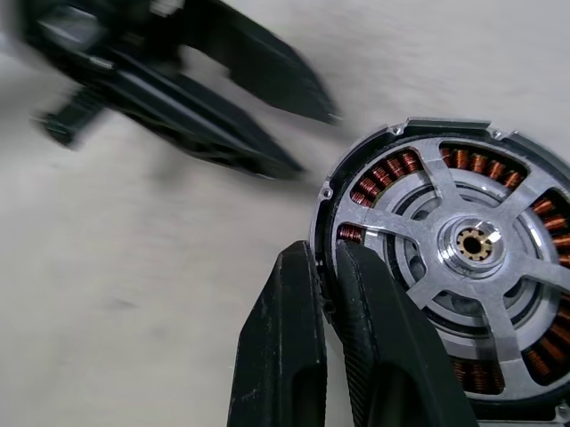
Q1. What distance is the spoked rotor at pixel <485, 257> from the camera at? Give it in mm.
A1. About 96 mm

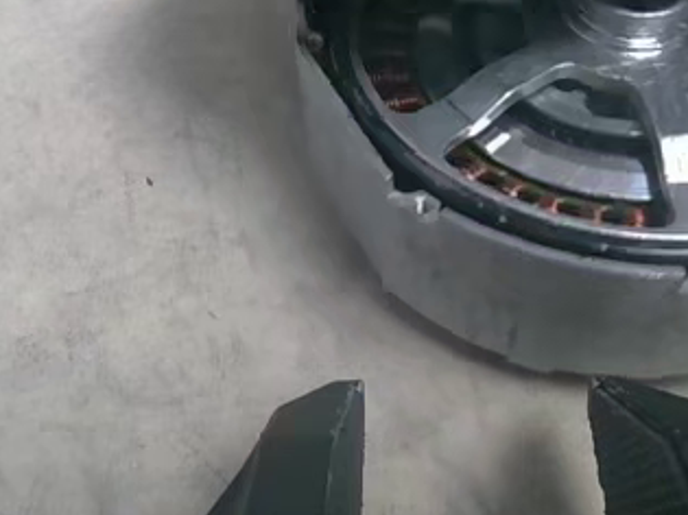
Q2. What distance is the round grey copper-wound motor housing at pixel <645, 175> from the camera at? Give it in mm.
A2. About 104 mm

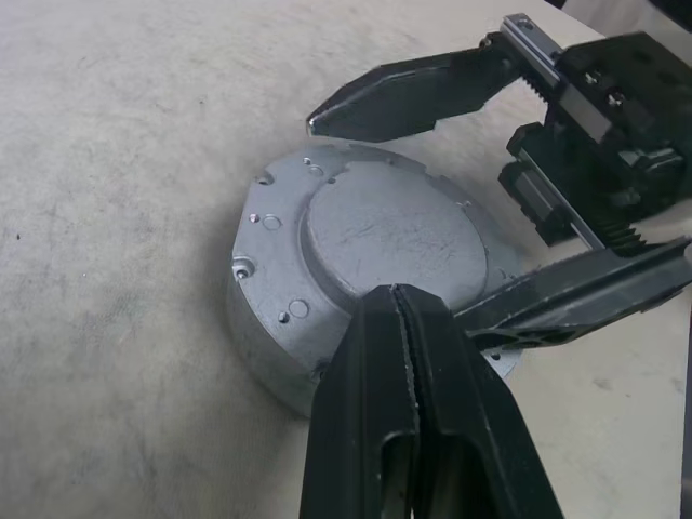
Q3. What distance is the lid at pixel <389, 234> from the camera at? Give it in mm.
A3. About 115 mm

